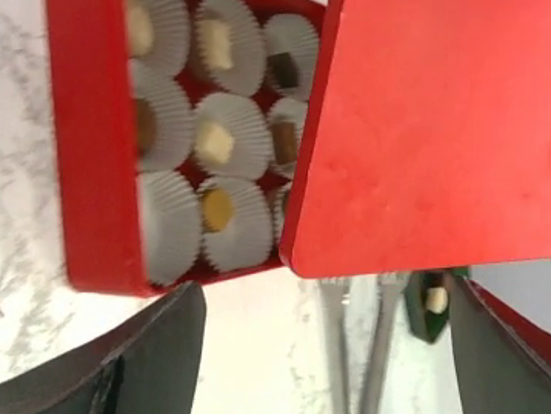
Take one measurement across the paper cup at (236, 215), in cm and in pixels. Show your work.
Physical size ≈ 6.6 cm
Edges: (234, 179), (239, 268)
Size in pixels = √((239 - 234)² + (268 - 179)²) = 89 px
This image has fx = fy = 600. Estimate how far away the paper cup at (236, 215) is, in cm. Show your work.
Distance = focal length × physical size / size in pixels = 600 × 6.6 / 89 = 44.5 cm
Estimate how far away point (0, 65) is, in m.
0.316
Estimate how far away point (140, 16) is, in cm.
37.4
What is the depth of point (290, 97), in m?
0.499
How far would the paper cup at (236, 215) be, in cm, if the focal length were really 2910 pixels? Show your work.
Distance = focal length × physical size / size in pixels = 2910 × 6.6 / 89 = 215.8 cm
